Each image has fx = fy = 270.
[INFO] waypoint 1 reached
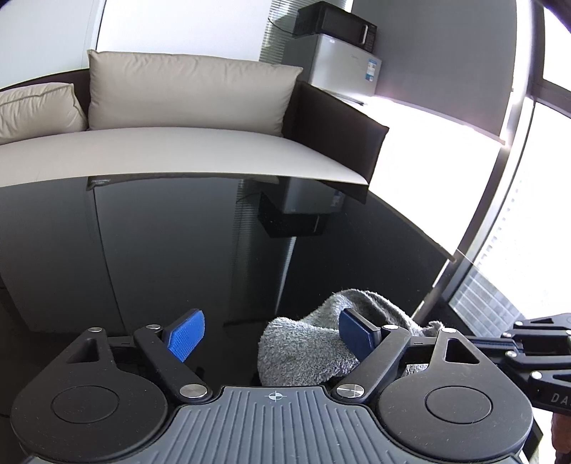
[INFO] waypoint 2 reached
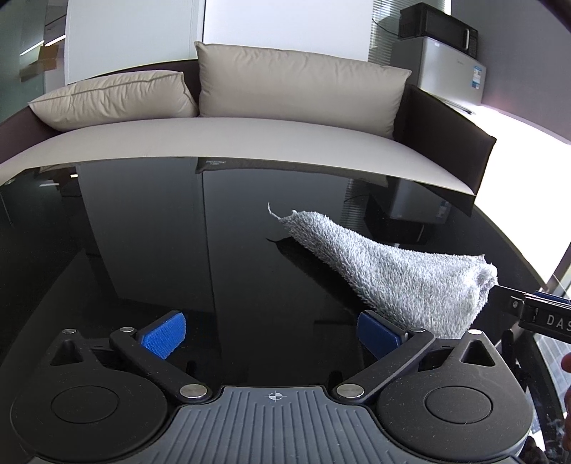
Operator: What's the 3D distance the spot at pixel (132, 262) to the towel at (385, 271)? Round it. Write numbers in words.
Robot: twenty-four centimetres
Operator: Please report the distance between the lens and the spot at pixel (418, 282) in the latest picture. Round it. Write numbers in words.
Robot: twenty centimetres
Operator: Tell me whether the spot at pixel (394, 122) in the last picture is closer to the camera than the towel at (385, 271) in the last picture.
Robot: no
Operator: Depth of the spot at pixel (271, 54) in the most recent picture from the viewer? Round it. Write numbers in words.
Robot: ninety-two centimetres
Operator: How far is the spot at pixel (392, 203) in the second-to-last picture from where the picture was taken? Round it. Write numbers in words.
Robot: fifty-two centimetres
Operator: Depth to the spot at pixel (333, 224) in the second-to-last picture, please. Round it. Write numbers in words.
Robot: thirty-eight centimetres
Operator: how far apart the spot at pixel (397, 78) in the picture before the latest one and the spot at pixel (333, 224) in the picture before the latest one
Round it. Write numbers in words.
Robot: one hundred forty-four centimetres
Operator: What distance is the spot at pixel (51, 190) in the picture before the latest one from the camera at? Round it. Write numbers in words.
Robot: thirty-two centimetres
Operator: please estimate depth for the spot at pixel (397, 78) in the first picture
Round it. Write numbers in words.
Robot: one hundred twenty-one centimetres
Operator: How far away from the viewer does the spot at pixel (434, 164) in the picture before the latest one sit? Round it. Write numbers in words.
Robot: one hundred fifteen centimetres
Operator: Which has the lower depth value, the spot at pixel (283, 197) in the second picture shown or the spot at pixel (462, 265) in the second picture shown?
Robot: the spot at pixel (462, 265) in the second picture shown
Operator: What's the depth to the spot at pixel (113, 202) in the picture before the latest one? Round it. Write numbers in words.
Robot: thirty-two centimetres
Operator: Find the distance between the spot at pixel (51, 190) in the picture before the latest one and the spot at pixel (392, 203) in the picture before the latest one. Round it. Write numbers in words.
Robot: sixty-five centimetres
